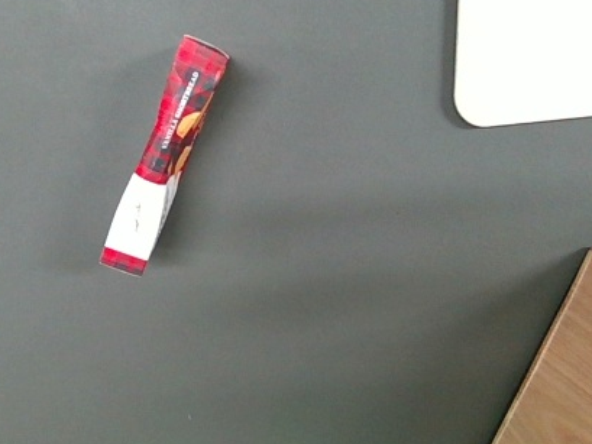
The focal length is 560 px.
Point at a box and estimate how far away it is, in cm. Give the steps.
Pixel: (162, 159)
Endpoints: (118, 268), (208, 44)
Size in pixels = sqrt((208 - 118)^2 + (268 - 44)^2) = 241 px
Real size ≈ 22.2 cm
Distance = focal length * real size / size in pixels = 560 * 22.2 / 241 = 51.6 cm
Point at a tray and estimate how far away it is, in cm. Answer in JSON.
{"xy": [560, 22], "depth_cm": 53.9}
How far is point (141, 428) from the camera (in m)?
0.688
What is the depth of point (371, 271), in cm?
62.3
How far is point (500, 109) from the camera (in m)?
0.565
